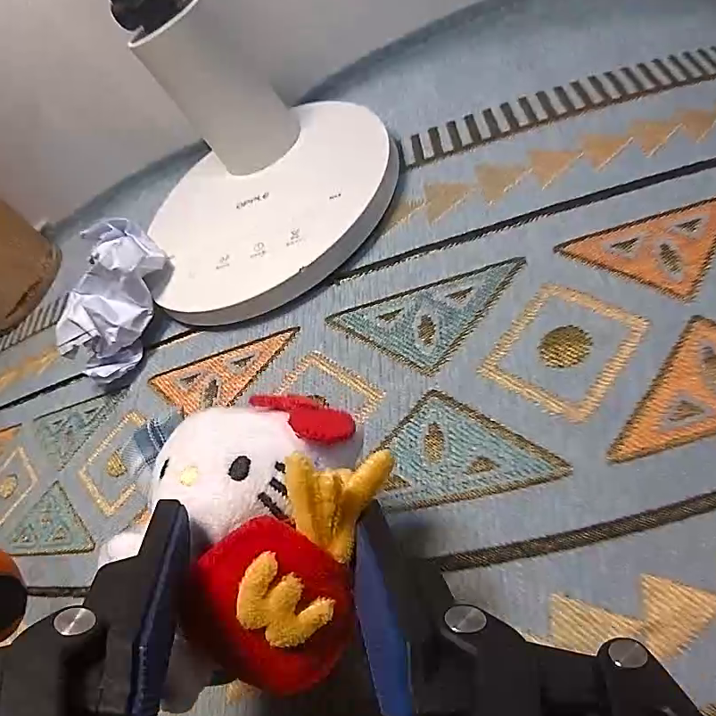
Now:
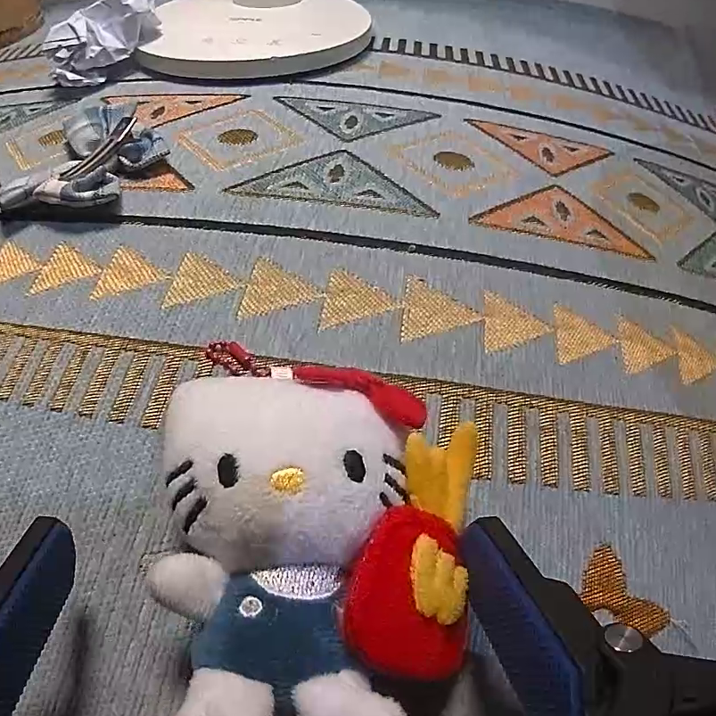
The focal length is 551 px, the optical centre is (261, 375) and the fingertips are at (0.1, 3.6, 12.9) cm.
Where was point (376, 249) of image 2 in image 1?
[508, 563]
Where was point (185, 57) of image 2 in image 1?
[208, 306]
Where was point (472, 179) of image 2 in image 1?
[596, 372]
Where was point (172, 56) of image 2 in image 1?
[195, 309]
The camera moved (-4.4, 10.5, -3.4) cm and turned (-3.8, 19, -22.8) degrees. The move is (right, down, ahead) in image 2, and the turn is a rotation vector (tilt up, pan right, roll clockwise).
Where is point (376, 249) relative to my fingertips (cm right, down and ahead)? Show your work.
Match in image 1: (508, 563)
Lens distortion: too large to triangulate
Depth by eye ≈ 19.3 cm
Right of the camera ≈ 4.2 cm
Down from the camera ≈ -4.6 cm
From the fingertips = (right, down, depth) − fingertips = (4.2, -4.6, 19.3) − (0.1, 3.6, 12.9) = (4.1, -8.2, 6.4) cm
Between the fingers? no
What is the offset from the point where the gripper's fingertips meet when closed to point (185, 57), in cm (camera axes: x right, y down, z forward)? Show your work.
Match in image 1: (208, 306)
Lens distortion: too large to triangulate
Depth by eye ≈ 26.7 cm
Right of the camera ≈ -4.2 cm
Down from the camera ≈ -17.7 cm
From the fingertips = (right, down, depth) − fingertips = (-4.2, -17.7, 26.7) − (0.1, 3.6, 12.9) = (-4.3, -21.3, 13.8) cm
Between the fingers? no
